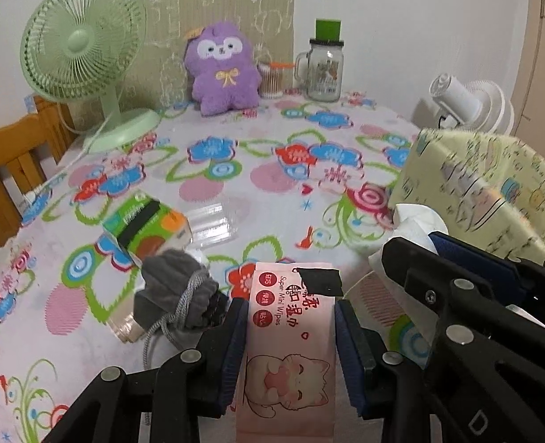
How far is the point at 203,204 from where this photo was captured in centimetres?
28.4

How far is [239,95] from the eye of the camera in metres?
0.479

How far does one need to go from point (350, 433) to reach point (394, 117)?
536mm

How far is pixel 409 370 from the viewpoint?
0.063 meters

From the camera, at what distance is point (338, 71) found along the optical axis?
49.6 cm

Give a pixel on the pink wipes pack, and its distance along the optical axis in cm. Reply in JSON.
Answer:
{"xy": [288, 351], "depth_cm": 10.5}

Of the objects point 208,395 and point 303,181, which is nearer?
point 208,395

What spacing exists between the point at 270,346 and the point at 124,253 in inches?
6.70

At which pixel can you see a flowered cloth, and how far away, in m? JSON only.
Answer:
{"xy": [215, 173], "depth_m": 0.329}

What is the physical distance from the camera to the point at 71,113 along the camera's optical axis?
1.603 feet

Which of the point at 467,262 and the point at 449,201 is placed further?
the point at 449,201

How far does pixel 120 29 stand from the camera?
28.4cm

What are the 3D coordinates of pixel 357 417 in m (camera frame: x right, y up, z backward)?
(0.051, -0.119, -0.129)

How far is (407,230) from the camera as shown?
12.7 cm

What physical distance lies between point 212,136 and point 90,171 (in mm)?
208

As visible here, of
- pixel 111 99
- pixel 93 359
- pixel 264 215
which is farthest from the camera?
pixel 111 99

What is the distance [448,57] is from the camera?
0.656 metres

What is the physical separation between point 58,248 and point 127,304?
154mm

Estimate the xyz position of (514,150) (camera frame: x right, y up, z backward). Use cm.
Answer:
(29.8, 9.5, -23.1)
